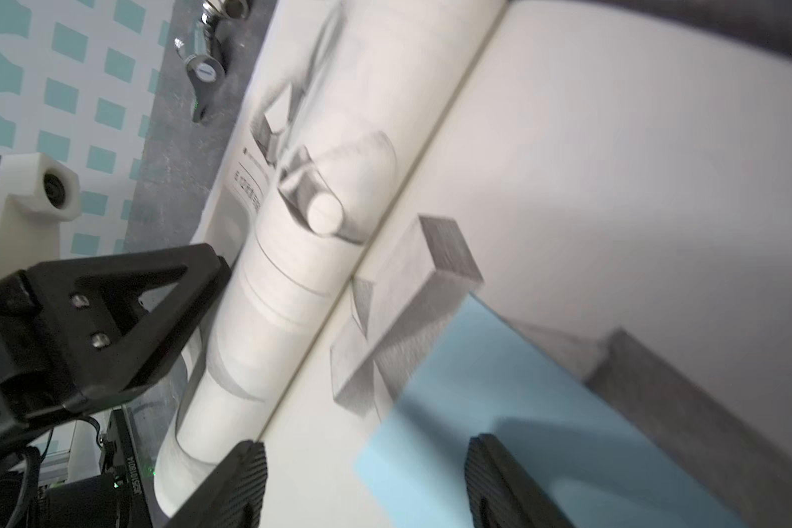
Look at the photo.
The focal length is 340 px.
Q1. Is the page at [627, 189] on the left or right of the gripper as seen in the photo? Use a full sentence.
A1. With the gripper as reference, the page at [627, 189] sits to the right.

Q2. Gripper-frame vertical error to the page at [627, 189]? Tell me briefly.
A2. Move 6.9 centimetres up.

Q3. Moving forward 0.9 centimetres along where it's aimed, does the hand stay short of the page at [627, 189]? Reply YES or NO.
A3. YES

